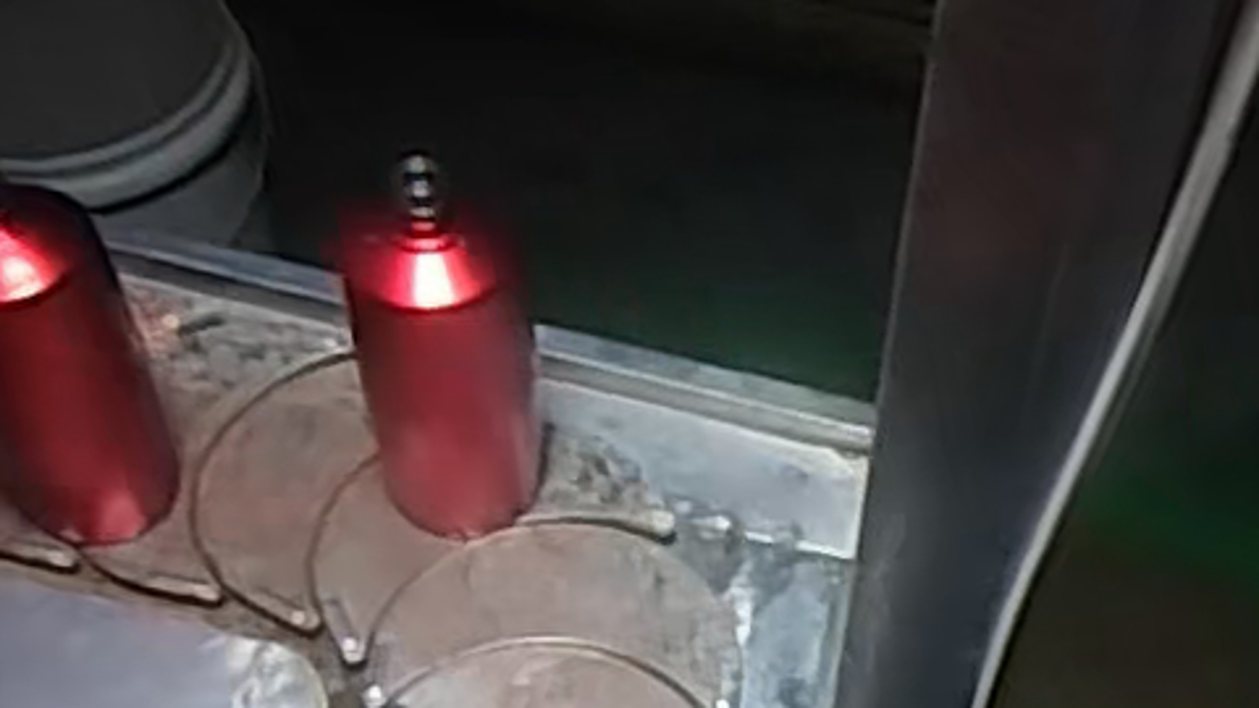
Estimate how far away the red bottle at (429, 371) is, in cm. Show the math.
Edge pixels: (407, 154), (487, 535)
Real size: about 18.9 cm
Size in the image = sqrt((487 - 407)^2 + (535 - 154)^2) = 389 px
Focal length: about 1770 px
Distance = focal length * real size / size in the image = 1770 * 18.9 / 389 = 86.0 cm
